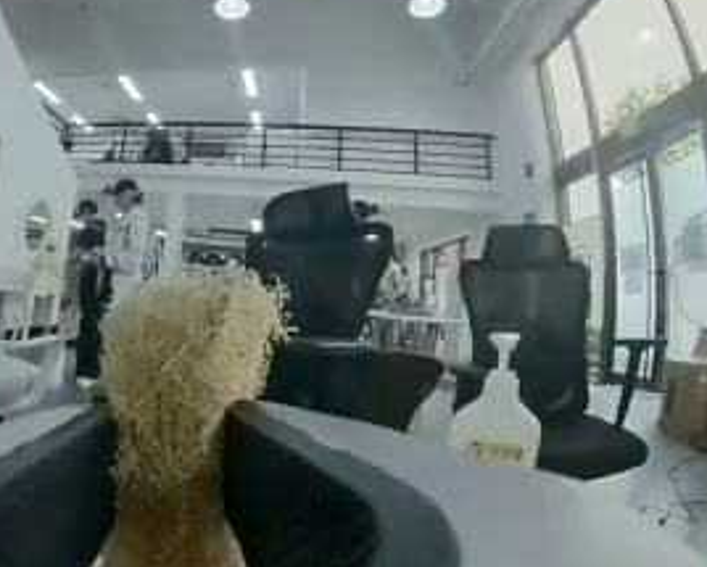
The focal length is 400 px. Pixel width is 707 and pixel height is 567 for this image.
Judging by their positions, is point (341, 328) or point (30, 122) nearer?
point (341, 328)

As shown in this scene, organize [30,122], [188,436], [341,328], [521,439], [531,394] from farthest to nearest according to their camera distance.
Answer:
[30,122] > [531,394] > [341,328] > [521,439] > [188,436]

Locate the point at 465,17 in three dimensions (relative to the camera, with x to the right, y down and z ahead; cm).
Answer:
(195.5, -376.3, 549.3)

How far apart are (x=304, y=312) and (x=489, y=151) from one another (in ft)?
19.649

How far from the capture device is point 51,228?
11.249 feet

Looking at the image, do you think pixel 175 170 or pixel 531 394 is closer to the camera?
pixel 531 394

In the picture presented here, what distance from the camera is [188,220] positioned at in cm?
602.8

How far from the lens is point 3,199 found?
2.514 metres

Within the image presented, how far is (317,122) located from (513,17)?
10.394 feet

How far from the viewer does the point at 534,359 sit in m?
1.554

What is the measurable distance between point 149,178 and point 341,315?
5.752 metres

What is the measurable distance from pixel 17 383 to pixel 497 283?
170.3 centimetres

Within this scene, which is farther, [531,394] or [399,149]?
[399,149]

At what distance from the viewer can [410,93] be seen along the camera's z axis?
6192 millimetres

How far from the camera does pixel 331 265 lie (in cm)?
117.7

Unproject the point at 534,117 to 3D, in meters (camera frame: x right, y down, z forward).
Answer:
(2.579, -2.096, 5.436)

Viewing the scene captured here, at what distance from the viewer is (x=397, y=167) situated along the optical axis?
20.225 ft

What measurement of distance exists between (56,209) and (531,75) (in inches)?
255.23

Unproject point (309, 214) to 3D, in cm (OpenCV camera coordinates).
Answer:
(-12.8, -21.0, 124.4)

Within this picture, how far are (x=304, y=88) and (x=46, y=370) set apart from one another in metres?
6.134

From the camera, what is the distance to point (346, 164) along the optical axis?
6093mm

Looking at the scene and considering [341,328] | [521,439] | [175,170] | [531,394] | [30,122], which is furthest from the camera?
[175,170]

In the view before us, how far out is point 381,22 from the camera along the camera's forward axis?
5544 mm
